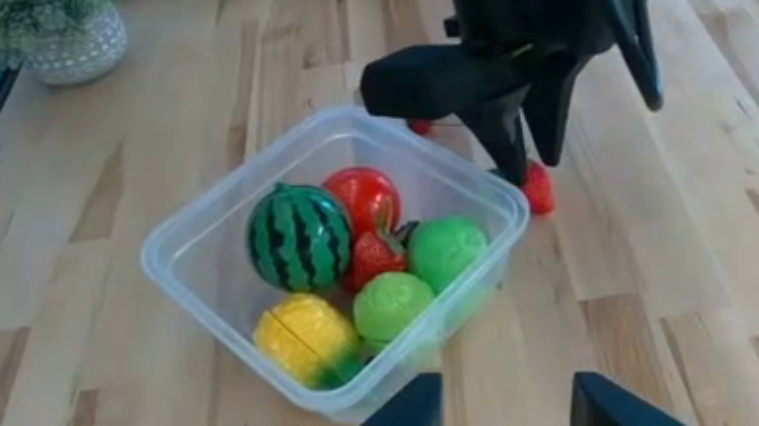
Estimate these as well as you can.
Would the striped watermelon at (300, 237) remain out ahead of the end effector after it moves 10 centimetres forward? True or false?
true

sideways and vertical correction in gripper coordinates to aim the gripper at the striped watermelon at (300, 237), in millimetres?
left by 101 and down by 47

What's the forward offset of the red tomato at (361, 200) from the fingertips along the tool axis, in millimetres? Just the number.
290

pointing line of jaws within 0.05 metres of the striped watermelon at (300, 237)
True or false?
false

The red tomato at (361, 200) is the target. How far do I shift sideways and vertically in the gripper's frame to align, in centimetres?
left by 7.0 and down by 3.3

